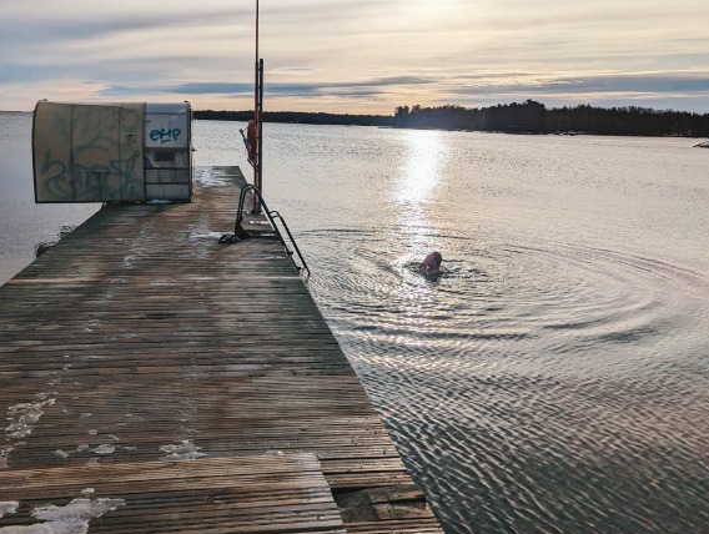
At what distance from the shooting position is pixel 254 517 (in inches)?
138

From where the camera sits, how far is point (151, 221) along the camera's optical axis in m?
15.7

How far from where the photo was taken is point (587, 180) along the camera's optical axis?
178ft

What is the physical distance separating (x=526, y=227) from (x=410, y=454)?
69.0 ft

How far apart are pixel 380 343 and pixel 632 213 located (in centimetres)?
2569

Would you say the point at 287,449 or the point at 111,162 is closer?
the point at 287,449

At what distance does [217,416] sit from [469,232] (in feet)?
69.9

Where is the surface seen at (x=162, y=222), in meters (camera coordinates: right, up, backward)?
(-4.94, 1.14, -15.59)

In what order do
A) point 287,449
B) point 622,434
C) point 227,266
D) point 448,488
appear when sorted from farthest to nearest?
point 227,266
point 622,434
point 448,488
point 287,449

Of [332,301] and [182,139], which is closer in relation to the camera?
[332,301]

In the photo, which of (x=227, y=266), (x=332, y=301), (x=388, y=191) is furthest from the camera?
(x=388, y=191)

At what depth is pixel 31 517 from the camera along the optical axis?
333 centimetres

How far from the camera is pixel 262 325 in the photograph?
775 centimetres

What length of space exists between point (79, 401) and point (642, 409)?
7965mm

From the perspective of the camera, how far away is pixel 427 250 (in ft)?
69.9

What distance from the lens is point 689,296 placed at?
16.4 metres

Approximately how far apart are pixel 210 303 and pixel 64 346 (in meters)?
2.29

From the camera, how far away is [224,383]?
5.85 meters

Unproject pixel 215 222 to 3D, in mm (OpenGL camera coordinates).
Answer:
(-3612, 1150, -15778)

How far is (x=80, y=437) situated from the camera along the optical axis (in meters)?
4.65

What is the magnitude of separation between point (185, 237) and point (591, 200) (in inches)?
1243

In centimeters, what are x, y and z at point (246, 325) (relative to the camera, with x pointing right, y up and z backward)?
(-136, -73, -771)
